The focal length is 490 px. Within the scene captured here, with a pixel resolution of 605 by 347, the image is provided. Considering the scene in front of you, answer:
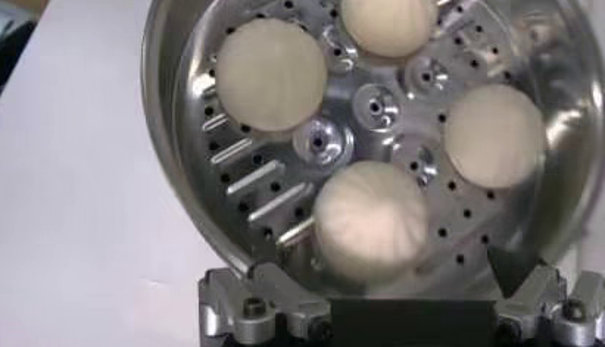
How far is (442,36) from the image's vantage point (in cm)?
37.3

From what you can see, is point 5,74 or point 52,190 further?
point 5,74

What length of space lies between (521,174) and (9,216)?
424 millimetres

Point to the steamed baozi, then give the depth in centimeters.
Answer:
[387,3], 33.2 centimeters

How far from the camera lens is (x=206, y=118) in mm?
339

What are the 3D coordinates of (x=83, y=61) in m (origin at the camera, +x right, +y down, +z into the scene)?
(-0.209, -0.110, 0.499)

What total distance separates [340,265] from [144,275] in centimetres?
22.1

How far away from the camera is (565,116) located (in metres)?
0.320

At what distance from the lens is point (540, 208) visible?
1.083ft

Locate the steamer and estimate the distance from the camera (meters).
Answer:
(377, 74), 0.361 meters

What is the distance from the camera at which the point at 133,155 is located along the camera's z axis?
481 mm

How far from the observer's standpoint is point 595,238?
19.42 inches

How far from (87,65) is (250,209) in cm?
27.3

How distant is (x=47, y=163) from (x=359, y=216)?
12.50 inches

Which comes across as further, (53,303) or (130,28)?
(130,28)

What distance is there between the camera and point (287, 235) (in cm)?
32.9

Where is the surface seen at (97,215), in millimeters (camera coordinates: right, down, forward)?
(-178, 36, 465)

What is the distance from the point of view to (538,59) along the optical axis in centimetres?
35.0

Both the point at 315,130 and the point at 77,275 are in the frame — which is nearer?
the point at 315,130
